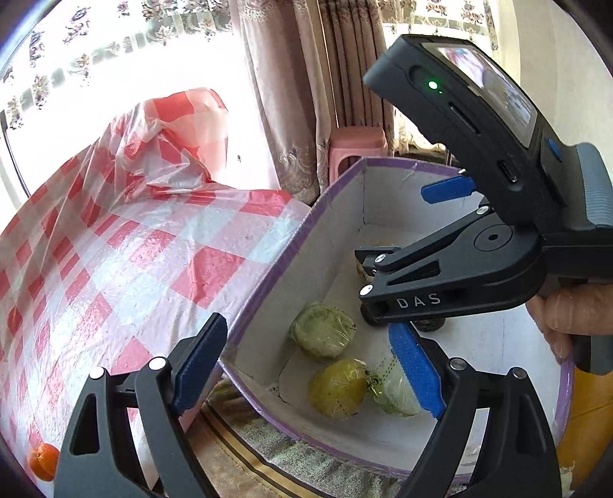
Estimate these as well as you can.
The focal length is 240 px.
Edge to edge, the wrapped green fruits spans 0.059 m.
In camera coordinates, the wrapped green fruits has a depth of 0.222 m.
